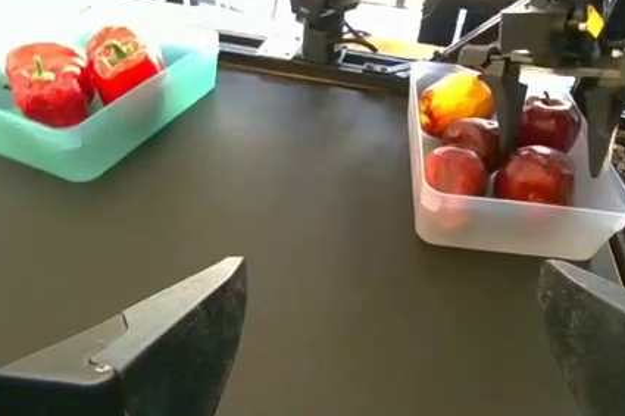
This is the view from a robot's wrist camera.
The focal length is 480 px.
Along the gripper's pointing direction, the dark red apple located at (536, 177) lies ahead of the fingertips by 32.0 centimeters.
In the left-right direction, the dark red apple located at (536, 177) is displaced from the claw by 16.5 centimeters to the right.
